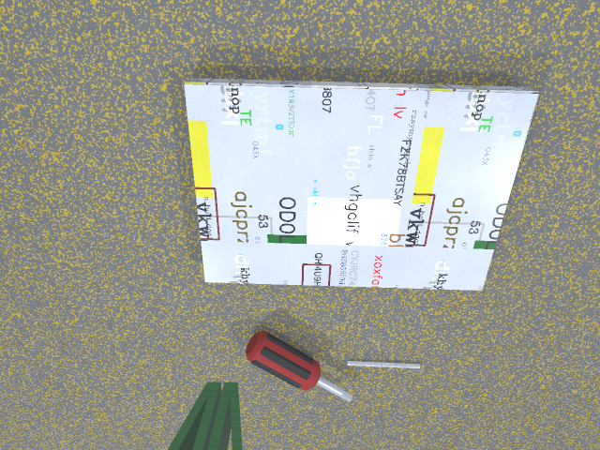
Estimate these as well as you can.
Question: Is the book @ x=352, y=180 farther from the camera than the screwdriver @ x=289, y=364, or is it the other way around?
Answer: screwdriver

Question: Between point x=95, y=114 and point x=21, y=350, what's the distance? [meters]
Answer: 0.206

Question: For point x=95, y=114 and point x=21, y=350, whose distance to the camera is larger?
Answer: point x=21, y=350

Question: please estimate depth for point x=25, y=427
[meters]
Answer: 0.345

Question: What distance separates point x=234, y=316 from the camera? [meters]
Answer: 0.284

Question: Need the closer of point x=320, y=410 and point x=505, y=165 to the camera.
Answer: point x=505, y=165

